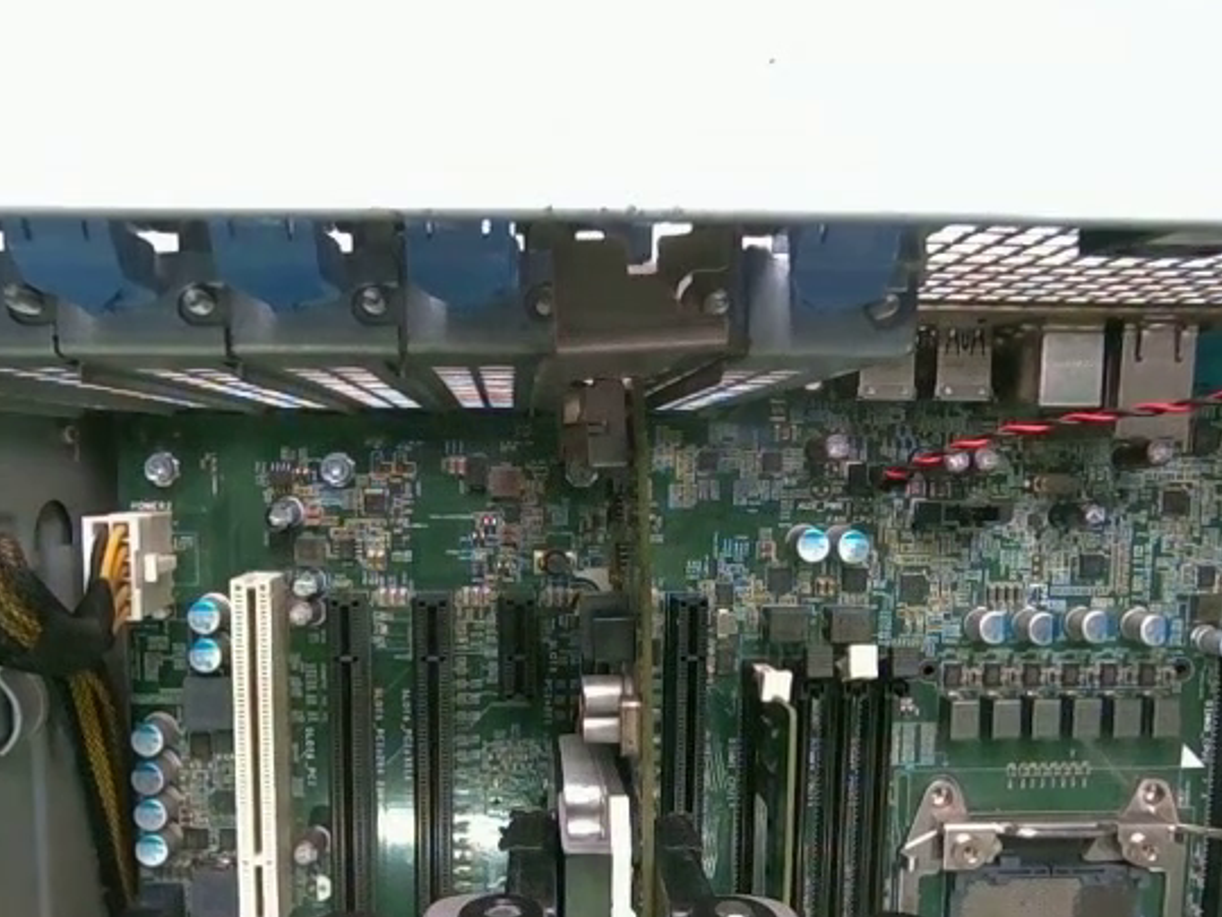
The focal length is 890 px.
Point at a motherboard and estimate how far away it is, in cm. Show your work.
Location: (937, 693)
Edge pixels: (132, 668), (1213, 716)
Size in pixels = √((1213 - 132)² + (716 - 668)²) = 1082 px
Physical size ≈ 27.6 cm
Distance = focal length × physical size / size in pixels = 890 × 27.6 / 1082 = 22.7 cm
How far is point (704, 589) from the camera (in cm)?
22.1
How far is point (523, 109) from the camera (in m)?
0.064
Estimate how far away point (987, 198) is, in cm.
6.6
